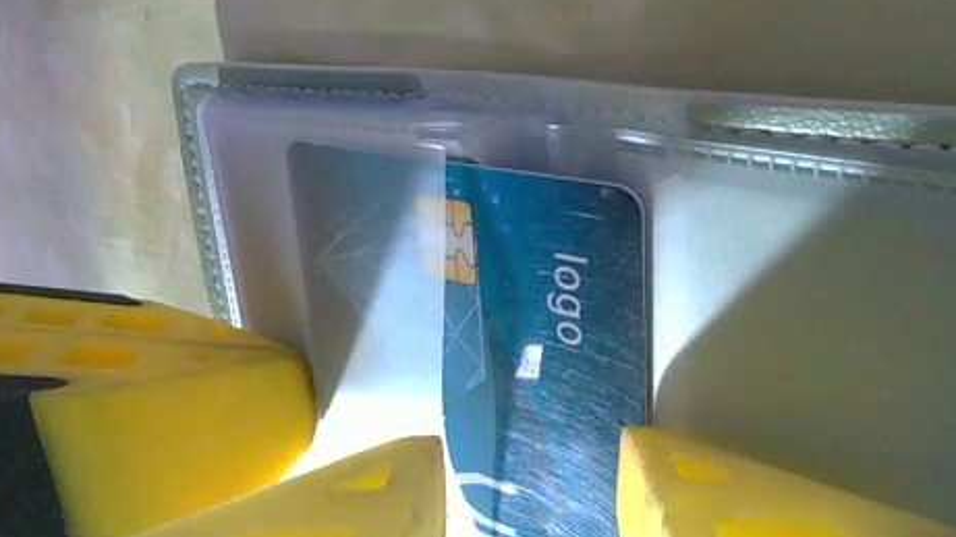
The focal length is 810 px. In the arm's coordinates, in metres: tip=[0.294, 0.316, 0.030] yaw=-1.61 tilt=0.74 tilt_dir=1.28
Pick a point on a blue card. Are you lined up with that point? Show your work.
Blue card: at (544, 320)
Where the gripper would land if lowered vertically: (572, 441)
Offset right in the image ≈ -0.004 m
Offset up in the image ≈ 0.015 m
Image right, in the arm's axes = (cos(yaw), sin(yaw)) = (cos(-1.61), sin(-1.61)) = (-0.039, -0.999)
Image up, in the arm's axes = (-sin(yaw), cos(yaw)) = (0.999, -0.039)
Move = offset right × image right + offset up × image up = -0.004 × (-0.039, -0.999) + 0.015 × (0.999, -0.039) = (0.015, 0.003) m
New position = tip + move = (0.294, 0.316) + (0.015, 0.003) = (0.309, 0.319) m
Distance to move = √(0.015² + 0.003²) = 0.015 m
Lined up (within 0.02 m)? 0.015 < 0.02, so yes
